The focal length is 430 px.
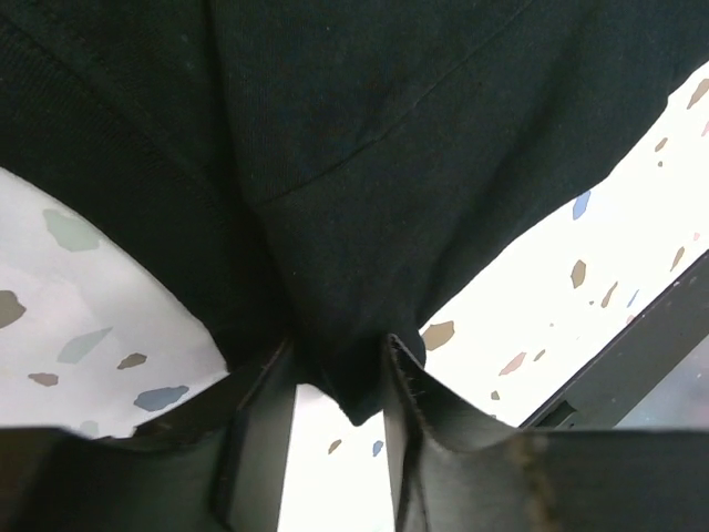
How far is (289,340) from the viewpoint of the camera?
13.3 cm

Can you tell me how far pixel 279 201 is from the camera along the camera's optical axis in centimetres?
13.3

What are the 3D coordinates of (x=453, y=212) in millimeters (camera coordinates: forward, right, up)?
(172, 37, 23)

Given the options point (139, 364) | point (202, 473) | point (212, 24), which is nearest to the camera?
point (202, 473)

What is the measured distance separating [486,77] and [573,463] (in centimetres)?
15.1

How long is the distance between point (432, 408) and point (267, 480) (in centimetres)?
3.9

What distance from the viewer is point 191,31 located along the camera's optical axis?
0.106 metres

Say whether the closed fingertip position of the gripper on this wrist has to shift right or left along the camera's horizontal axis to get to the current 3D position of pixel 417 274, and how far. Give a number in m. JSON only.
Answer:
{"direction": "right", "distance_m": 0.031}

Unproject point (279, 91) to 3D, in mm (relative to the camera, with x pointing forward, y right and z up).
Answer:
(122, -23, 51)

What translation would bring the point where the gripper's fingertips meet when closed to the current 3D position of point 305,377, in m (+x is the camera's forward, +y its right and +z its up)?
(0.023, -0.014, -0.018)

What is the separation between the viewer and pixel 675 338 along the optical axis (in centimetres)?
34.9

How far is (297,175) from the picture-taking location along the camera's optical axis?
5.23 inches

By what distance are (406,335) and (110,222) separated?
0.117 metres

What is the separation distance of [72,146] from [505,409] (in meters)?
0.253

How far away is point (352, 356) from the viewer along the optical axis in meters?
0.169

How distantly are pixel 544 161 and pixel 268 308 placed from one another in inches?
4.96

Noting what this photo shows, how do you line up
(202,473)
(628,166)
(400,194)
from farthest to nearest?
(628,166) > (400,194) > (202,473)

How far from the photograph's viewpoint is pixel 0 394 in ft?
0.375

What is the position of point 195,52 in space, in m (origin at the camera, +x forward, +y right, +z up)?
(0.109, -0.042, 0.055)

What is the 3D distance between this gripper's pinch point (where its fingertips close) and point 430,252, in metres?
0.054

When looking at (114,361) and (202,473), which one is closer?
(202,473)

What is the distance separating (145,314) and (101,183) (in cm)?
3.9

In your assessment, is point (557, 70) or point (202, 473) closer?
point (202, 473)

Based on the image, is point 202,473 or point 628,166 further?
point 628,166

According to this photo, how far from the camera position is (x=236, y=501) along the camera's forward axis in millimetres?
68

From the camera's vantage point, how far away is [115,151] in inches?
4.26

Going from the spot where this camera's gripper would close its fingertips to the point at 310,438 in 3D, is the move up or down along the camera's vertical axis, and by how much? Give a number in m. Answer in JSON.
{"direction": "down", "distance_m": 0.048}
